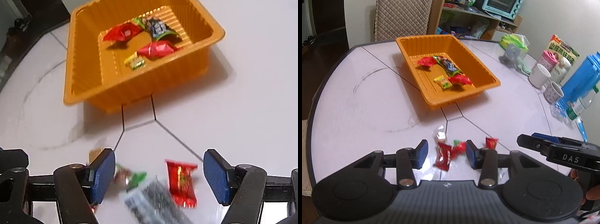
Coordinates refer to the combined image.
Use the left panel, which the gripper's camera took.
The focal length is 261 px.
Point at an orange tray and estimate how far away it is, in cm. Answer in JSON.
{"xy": [76, 74], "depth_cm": 35.9}
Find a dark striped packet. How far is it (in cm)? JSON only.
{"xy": [153, 203], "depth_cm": 23.8}
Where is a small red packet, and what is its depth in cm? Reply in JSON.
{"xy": [181, 181], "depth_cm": 24.8}
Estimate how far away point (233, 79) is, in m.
0.34
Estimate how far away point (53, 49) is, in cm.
56.4
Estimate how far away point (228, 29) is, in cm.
40.7
